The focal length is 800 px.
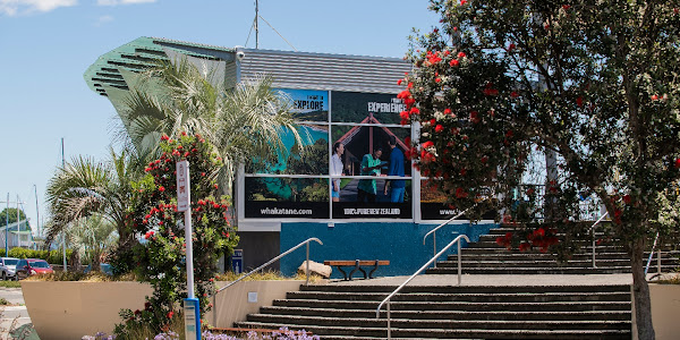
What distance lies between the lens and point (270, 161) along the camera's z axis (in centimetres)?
2027

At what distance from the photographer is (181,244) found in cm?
1330

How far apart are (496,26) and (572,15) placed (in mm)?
1052

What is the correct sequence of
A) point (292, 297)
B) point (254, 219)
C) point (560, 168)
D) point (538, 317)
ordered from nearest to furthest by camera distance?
point (560, 168)
point (538, 317)
point (292, 297)
point (254, 219)

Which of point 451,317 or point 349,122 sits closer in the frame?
point 451,317

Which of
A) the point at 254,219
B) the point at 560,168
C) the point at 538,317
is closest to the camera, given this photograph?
the point at 560,168

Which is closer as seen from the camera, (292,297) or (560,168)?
(560,168)

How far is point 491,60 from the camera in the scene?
1011cm

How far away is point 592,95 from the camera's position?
9461 millimetres

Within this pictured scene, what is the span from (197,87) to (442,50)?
8.31 meters

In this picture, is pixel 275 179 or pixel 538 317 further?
pixel 275 179

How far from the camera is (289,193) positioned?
67.2ft

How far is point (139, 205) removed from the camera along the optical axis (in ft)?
45.2

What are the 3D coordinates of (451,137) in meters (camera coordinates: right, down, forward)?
(1.33, -0.39, 9.52)

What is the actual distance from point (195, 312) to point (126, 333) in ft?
14.0

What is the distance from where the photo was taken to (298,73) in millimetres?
20812

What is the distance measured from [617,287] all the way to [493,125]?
19.8 ft

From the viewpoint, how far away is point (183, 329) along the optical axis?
1259 cm

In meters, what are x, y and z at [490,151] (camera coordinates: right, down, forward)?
(1.79, -0.22, 9.49)

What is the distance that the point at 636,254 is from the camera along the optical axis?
9922 millimetres

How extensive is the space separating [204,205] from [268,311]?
3.27 metres

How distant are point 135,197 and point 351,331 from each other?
449cm

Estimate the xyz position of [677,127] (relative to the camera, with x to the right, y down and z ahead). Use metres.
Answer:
(3.97, -0.50, 9.38)
